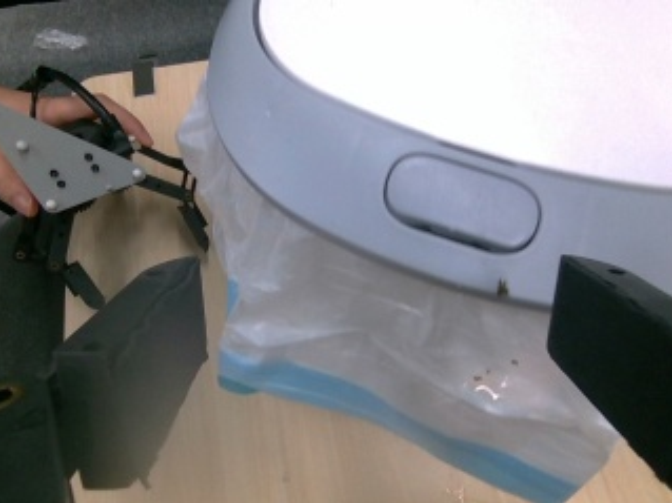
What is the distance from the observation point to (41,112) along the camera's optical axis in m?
0.30

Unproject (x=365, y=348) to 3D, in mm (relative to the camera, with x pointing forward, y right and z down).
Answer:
(163, 10, 34)

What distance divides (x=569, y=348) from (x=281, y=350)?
11.2 cm

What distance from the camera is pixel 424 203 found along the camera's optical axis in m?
0.12

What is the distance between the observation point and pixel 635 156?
13.3 centimetres

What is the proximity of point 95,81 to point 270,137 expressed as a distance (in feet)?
1.40

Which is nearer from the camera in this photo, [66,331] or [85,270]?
[66,331]

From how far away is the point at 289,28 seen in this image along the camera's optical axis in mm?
149

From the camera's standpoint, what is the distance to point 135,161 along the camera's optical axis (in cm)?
40.0

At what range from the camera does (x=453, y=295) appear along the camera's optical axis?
0.426ft

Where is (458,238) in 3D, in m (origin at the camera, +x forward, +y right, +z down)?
(0.120, 0.032, -0.003)

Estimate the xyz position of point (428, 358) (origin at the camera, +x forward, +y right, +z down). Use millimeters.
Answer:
(147, 30, 35)

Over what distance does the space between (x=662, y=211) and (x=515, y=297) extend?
0.155 feet

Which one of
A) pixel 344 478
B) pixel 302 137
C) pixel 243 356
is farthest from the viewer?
pixel 344 478

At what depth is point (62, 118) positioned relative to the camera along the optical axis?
0.30m

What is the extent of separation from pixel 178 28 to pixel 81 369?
1602 mm

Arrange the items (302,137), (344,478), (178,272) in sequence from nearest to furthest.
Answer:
1. (178,272)
2. (302,137)
3. (344,478)

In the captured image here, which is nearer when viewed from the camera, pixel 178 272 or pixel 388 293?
pixel 178 272

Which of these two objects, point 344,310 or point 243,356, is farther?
point 243,356

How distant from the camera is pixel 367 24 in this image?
0.15 m

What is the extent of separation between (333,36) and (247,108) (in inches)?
1.51

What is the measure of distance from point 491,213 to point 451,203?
1.1 cm

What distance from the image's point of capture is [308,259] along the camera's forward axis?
0.468ft
